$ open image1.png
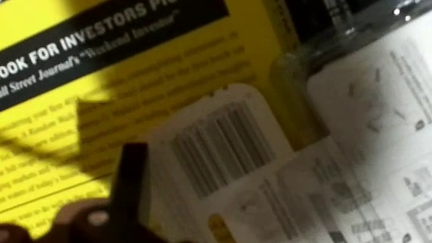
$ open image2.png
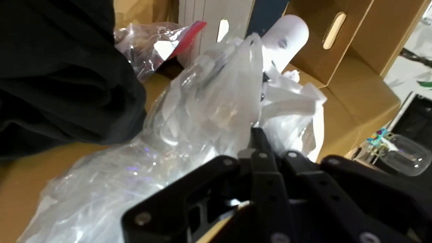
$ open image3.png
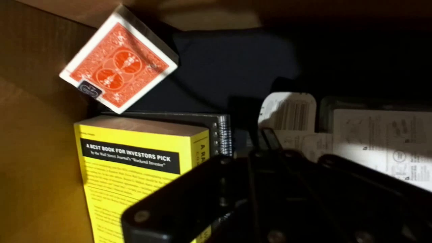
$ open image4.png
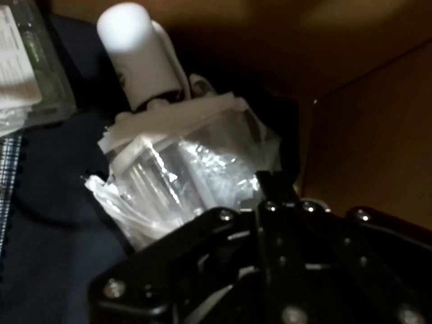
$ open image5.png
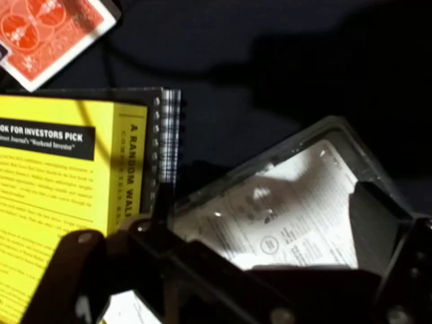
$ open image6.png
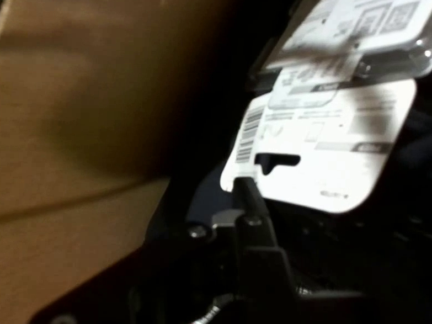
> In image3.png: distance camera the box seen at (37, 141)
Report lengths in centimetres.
21.9 cm.
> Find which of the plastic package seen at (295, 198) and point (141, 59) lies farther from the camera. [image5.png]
Point (141, 59).
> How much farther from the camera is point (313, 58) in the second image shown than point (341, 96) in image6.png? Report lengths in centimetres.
61.8 cm.
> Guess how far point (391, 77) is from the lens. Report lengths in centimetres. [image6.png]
15.4 cm.
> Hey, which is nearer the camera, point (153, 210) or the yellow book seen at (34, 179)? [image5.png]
Point (153, 210).
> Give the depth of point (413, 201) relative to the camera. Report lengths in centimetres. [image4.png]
18.3 cm.
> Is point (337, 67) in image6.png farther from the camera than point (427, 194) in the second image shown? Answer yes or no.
Yes.
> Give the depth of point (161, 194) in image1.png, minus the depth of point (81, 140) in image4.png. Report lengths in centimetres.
-3.9 cm.
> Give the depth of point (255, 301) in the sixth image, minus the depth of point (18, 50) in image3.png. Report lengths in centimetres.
-11.3 cm.
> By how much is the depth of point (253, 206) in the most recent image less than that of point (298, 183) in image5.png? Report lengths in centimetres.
5.4 cm.
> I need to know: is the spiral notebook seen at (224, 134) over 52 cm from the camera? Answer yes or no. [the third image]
No.
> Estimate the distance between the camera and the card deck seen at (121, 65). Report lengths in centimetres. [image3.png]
22.6 cm.
